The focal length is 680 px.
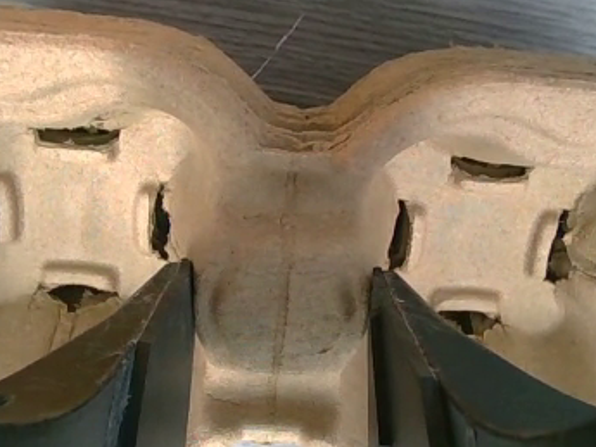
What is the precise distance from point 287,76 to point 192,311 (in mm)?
95

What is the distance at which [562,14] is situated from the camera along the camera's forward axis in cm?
20.6

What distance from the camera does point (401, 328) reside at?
0.107 metres

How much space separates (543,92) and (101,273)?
0.121 meters

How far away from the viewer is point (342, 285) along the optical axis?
0.468ft

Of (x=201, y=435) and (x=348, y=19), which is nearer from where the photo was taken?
(x=201, y=435)

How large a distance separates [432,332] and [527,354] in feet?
0.319

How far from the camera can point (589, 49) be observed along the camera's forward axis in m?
0.211

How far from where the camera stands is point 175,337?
117 millimetres

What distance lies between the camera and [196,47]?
0.137m

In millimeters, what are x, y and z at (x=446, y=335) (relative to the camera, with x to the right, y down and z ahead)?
(22, 17, 103)

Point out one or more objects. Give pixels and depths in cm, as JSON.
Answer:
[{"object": "pulp cup tray", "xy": [280, 190], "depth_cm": 13.7}]

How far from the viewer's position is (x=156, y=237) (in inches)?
7.11

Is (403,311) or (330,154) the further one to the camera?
(330,154)

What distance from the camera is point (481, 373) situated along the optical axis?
88 mm

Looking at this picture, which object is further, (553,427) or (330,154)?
(330,154)

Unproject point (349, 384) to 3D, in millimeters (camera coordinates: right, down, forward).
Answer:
(12, 36, 155)
